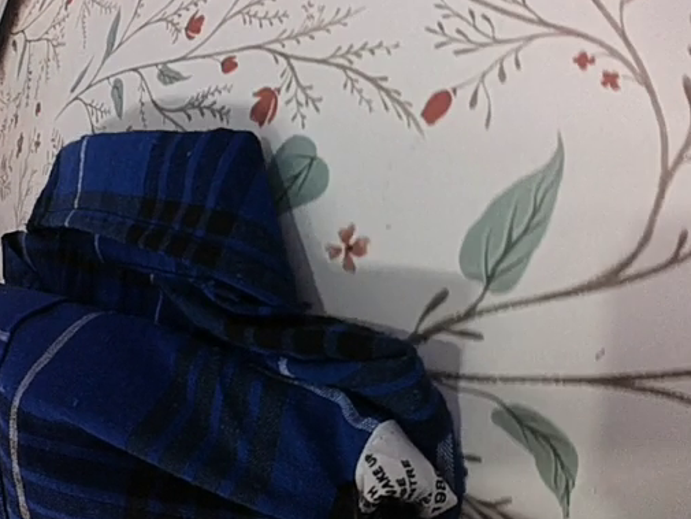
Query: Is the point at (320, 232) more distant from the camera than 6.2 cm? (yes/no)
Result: yes
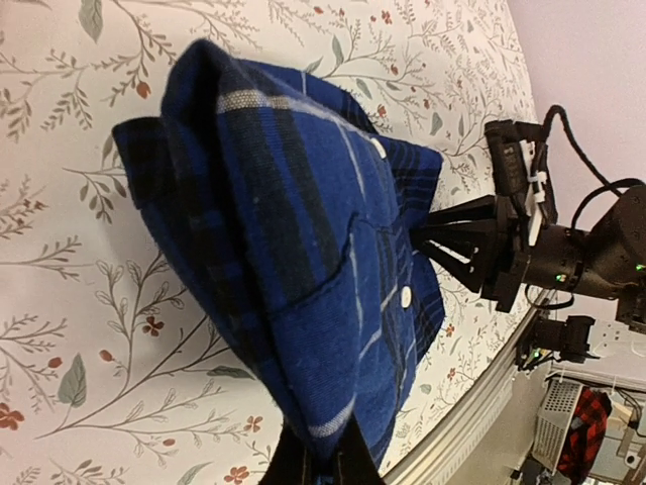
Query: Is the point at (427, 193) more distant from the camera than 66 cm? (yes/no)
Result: no
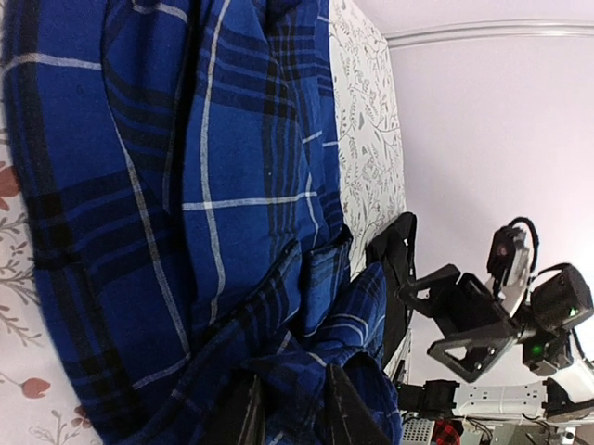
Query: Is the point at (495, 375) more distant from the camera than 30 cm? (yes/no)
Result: yes
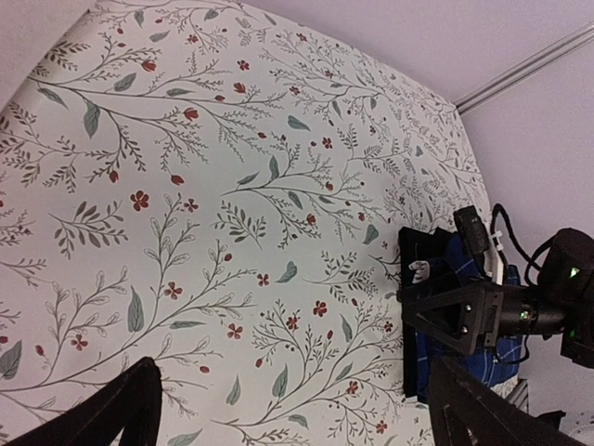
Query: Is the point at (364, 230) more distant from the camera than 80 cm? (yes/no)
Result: no
